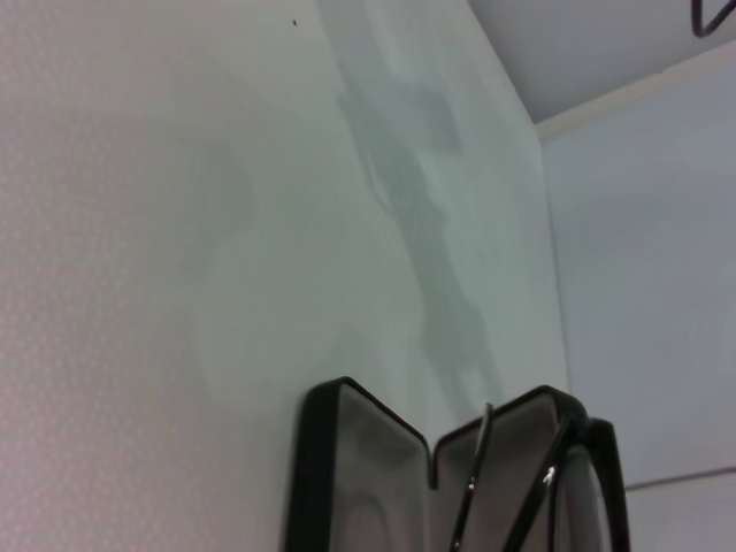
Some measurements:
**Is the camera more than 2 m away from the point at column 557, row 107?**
no

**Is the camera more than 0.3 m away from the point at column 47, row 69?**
no

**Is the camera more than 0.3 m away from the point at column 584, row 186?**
yes

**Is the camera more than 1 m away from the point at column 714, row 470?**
no

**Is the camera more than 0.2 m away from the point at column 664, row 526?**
yes

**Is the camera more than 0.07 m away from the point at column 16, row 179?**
yes

